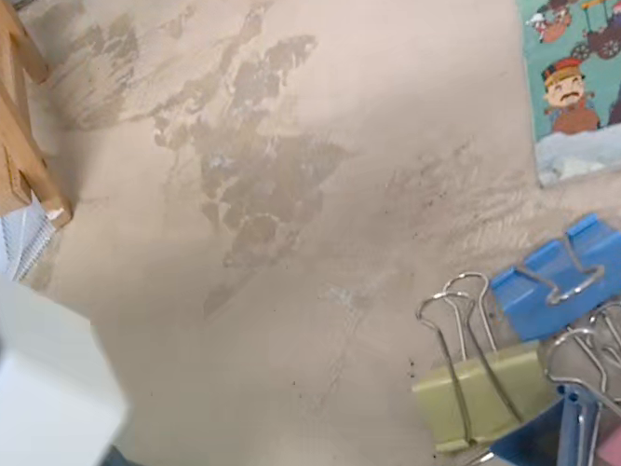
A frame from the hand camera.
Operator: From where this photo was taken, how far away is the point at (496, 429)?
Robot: ~24.5 centimetres
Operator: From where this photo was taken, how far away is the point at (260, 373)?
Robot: ~32.4 centimetres
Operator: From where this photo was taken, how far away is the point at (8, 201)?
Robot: ~42.8 centimetres
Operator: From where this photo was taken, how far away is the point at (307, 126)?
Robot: ~38.3 centimetres
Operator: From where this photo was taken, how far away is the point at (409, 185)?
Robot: ~32.9 centimetres
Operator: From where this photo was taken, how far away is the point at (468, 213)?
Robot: ~30.4 centimetres
